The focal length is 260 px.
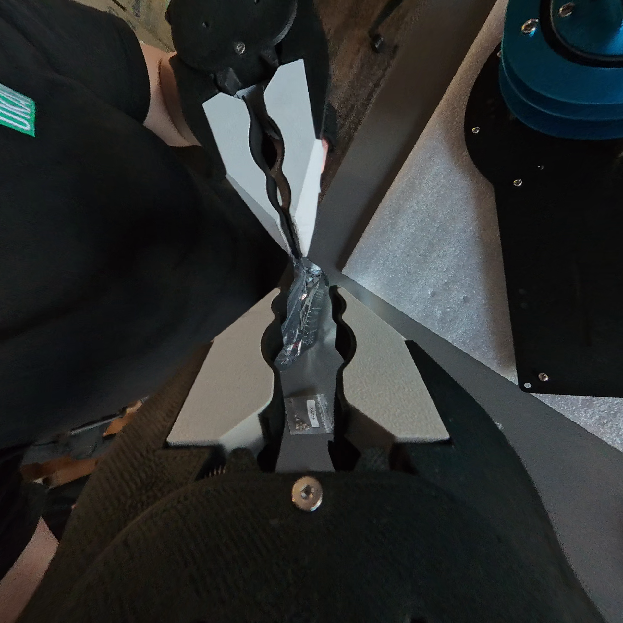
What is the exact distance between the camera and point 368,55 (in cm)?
139.5

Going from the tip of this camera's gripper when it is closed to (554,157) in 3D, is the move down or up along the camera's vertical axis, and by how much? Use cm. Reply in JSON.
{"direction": "up", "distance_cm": 9.5}

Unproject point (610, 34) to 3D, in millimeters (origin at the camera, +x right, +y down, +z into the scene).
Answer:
(138, -128, 121)

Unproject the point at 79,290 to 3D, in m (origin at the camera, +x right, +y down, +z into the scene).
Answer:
(-0.202, -0.018, 0.227)

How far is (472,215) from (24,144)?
359 mm

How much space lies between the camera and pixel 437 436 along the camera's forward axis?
0.064 m

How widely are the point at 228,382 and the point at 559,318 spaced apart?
220mm

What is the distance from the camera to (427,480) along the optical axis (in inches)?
2.19

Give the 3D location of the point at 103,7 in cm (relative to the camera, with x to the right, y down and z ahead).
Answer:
(-116.6, -169.8, 146.2)

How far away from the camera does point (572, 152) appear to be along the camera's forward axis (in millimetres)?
178

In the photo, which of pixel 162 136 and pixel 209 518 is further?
pixel 162 136

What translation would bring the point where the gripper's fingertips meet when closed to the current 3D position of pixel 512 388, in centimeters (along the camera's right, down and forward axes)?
(15.5, 7.2, 4.6)

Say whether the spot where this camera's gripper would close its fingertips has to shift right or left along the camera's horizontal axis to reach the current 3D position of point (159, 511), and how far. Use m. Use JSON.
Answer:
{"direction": "left", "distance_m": 0.026}

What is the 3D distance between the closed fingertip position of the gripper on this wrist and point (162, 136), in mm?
368

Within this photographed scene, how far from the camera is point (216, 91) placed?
150 mm

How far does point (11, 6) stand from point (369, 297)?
38.7 cm

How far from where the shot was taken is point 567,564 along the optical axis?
45mm

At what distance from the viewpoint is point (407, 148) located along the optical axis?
0.247m

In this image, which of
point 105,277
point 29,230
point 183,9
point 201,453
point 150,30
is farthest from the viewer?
point 150,30

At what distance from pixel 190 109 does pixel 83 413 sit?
0.975 feet

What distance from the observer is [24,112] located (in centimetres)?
20.7

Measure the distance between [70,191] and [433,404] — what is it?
1.008 feet

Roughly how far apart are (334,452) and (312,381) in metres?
0.076

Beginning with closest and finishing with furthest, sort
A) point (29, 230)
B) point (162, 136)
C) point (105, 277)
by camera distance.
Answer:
point (29, 230) < point (105, 277) < point (162, 136)

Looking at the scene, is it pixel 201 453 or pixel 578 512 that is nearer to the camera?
pixel 201 453

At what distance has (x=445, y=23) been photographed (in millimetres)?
232

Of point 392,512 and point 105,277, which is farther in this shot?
point 105,277
